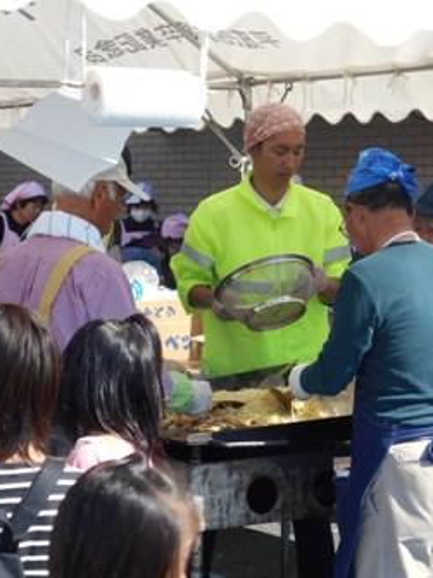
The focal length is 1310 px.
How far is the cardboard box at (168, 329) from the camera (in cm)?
680.9
